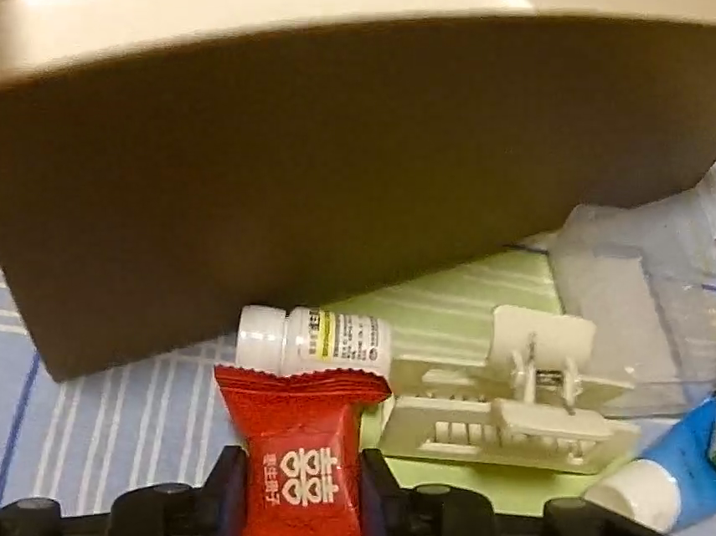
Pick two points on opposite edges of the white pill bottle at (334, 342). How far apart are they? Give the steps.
True size ≈ 4.7 cm
Endpoints: (237, 339), (391, 344)
Size in pixels = √((391 - 237)² + (344 - 339)²) = 154 px
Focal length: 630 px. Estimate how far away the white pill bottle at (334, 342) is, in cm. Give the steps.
Distance from the camera = focal length × true size / size in pixels = 630 × 4.7 / 154 = 19.2 cm
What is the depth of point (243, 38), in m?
0.112
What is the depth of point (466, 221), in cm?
21.6
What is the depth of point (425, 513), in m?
0.105
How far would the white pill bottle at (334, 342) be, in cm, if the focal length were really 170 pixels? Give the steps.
Distance from the camera = focal length × true size / size in pixels = 170 × 4.7 / 154 = 5.2 cm
